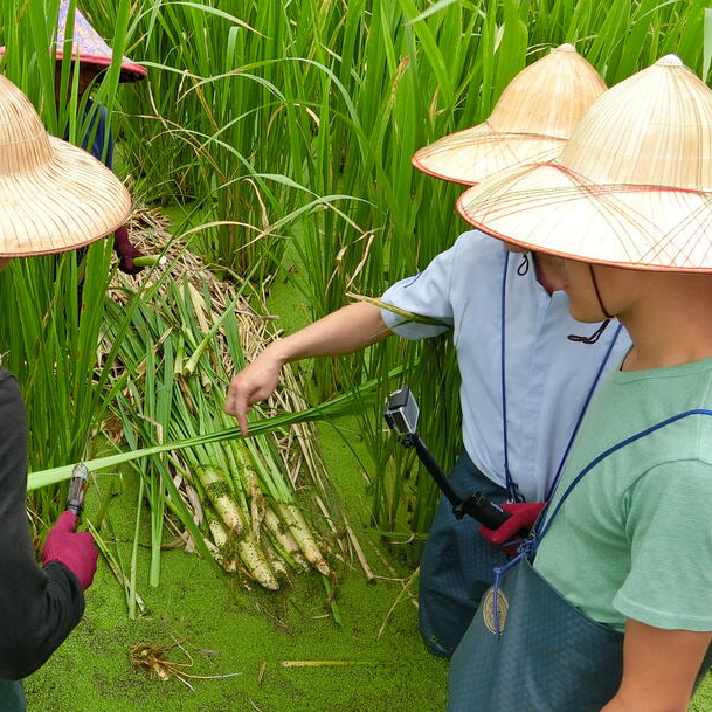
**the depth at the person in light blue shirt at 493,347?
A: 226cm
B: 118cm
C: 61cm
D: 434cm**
A

